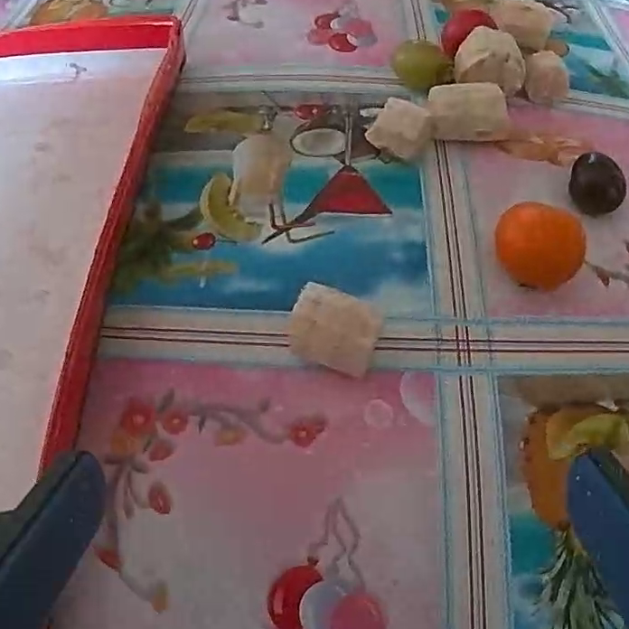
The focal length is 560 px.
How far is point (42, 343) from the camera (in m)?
0.183
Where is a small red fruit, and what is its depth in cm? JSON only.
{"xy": [466, 30], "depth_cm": 25.7}
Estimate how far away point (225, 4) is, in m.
0.316
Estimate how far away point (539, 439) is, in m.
0.174
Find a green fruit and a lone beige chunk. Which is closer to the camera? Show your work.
Green fruit: at (419, 64), depth ≈ 25.2 cm
Lone beige chunk: at (335, 328), depth ≈ 17.0 cm
Compare the depths: 17.0 < 25.2
Closer to the camera: lone beige chunk
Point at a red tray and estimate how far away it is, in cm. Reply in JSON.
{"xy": [112, 231], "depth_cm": 17.9}
